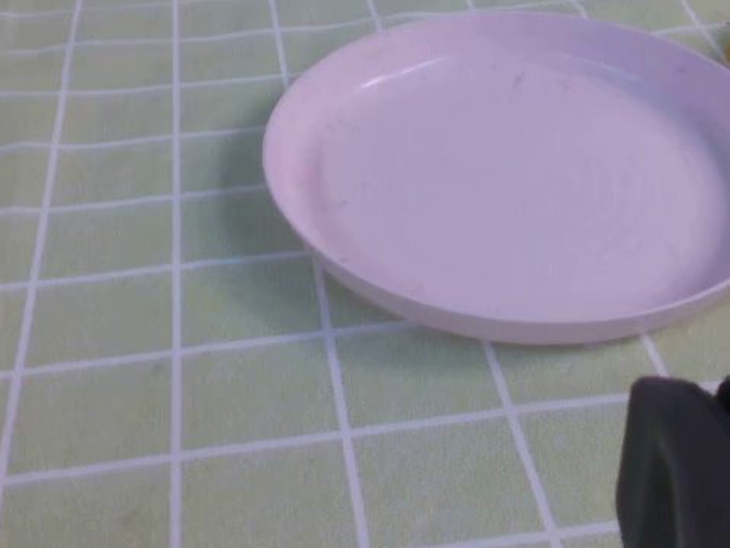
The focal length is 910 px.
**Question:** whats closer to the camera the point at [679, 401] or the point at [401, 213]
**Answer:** point at [679, 401]

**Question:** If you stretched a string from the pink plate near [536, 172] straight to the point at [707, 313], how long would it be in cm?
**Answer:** 8.2

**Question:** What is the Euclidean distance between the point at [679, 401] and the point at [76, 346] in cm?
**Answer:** 22.0

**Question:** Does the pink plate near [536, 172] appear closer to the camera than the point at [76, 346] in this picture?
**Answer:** no

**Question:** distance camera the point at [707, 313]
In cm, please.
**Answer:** 28.7

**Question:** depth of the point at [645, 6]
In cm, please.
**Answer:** 43.6

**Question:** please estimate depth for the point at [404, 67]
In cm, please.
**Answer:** 38.3

